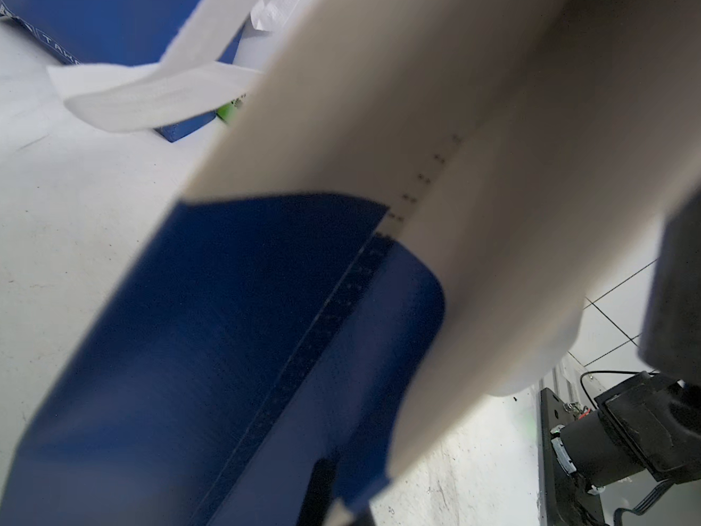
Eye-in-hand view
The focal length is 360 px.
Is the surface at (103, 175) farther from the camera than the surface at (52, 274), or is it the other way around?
The surface at (103, 175)

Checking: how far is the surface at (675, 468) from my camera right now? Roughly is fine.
0.35 metres

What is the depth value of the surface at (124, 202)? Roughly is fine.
0.28 metres

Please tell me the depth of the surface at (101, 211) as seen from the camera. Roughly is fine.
0.26 metres

